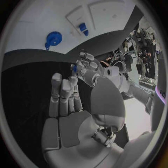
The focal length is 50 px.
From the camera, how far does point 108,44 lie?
310mm

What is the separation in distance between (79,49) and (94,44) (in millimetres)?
115

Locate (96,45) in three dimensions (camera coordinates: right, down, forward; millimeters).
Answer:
(102, -231, 300)

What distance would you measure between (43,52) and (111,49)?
62.7cm

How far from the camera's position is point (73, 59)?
1.621 ft

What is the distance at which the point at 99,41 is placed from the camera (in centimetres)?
25.6

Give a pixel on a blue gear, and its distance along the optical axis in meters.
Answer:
(52,38), 0.119 meters

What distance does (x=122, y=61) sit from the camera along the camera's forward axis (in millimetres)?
790

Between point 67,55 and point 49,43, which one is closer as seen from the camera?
point 49,43

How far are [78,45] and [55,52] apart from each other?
0.15m

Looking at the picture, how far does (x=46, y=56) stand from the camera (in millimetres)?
232

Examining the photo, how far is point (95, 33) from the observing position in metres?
0.18

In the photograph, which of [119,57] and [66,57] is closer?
[66,57]

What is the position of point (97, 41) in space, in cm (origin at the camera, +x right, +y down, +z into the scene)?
(9.5, -22.2, 25.8)

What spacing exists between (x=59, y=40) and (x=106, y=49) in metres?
0.46

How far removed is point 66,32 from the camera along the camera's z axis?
0.13 m

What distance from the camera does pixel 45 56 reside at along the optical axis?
228mm

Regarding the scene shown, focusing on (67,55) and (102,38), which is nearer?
(102,38)
